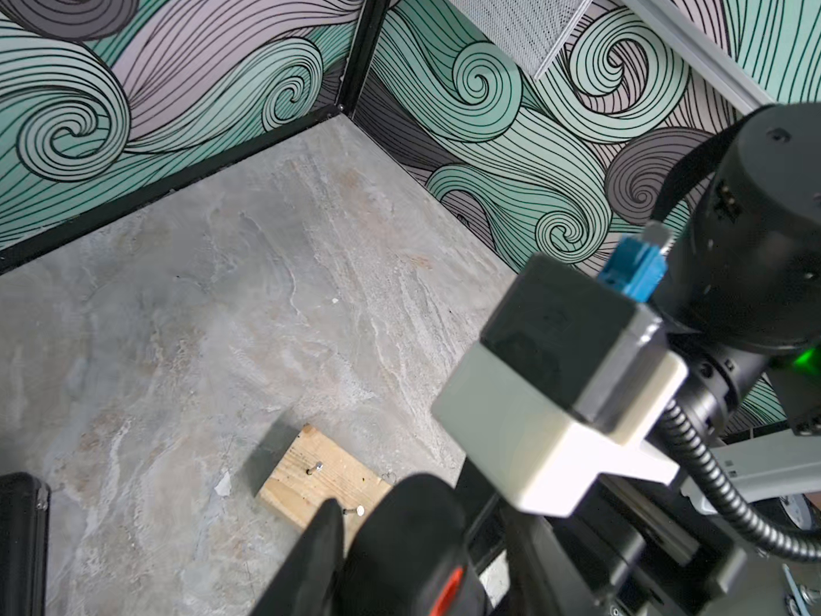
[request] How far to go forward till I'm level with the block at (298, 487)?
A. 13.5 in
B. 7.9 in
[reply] B
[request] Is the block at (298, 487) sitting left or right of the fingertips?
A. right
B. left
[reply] B
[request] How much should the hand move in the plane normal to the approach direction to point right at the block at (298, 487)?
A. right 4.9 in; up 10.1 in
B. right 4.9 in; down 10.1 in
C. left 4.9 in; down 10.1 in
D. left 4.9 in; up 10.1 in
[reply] C
